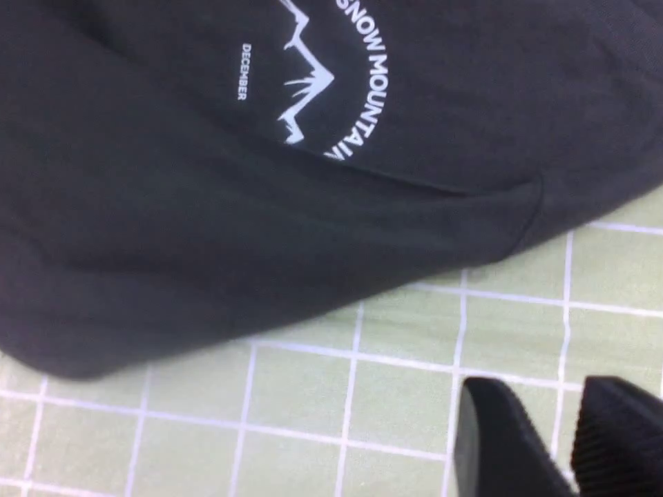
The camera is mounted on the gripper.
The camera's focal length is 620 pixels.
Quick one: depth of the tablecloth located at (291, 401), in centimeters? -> 29.3 centimeters
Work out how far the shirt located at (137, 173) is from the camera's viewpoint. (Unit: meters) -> 0.305 meters
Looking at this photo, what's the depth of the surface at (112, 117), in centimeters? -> 31.0 centimeters
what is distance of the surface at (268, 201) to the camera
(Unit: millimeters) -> 305 millimeters
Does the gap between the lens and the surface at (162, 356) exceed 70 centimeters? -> nope
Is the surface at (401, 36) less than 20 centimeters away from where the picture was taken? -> nope
